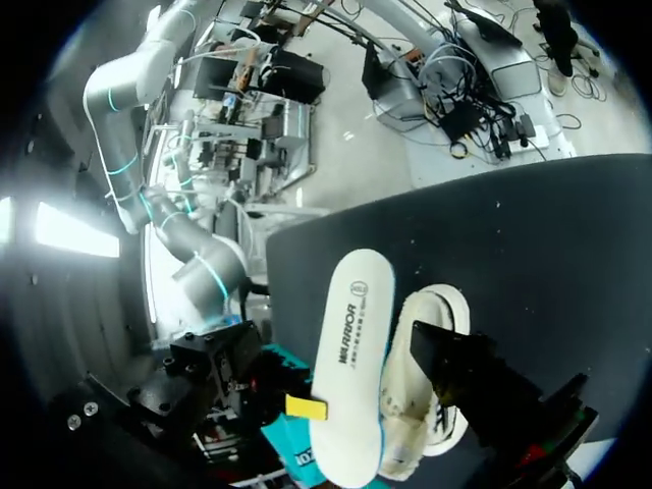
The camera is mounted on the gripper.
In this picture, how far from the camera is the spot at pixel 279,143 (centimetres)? approx. 173.2 cm
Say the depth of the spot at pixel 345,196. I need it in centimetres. approx. 147.1 cm
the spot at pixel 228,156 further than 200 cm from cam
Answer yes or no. yes
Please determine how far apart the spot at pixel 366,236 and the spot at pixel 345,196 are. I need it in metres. approx. 1.182 m
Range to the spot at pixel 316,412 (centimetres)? approx. 15.8 cm
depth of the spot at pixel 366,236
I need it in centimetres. approx. 34.6 cm
